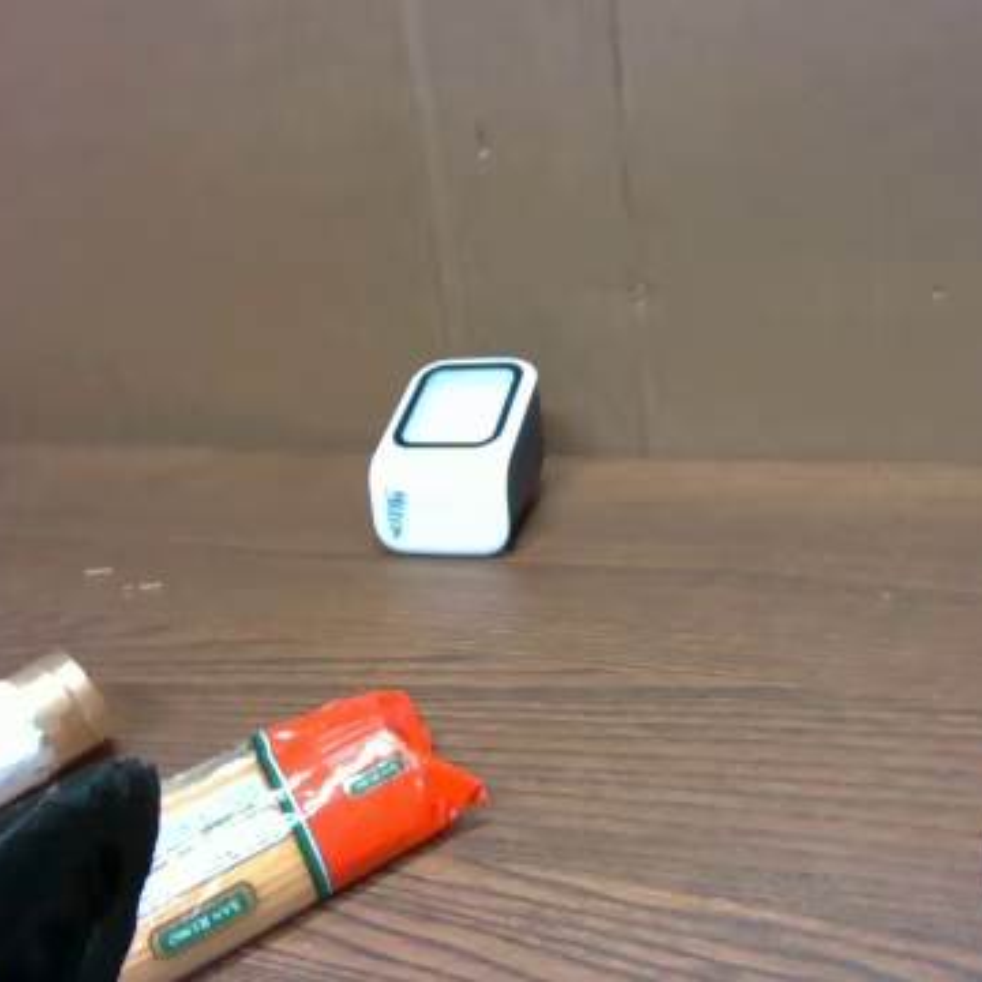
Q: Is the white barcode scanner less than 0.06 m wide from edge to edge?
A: no
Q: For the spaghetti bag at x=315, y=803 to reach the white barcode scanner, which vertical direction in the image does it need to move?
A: up
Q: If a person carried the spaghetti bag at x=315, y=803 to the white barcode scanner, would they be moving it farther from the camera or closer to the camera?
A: farther
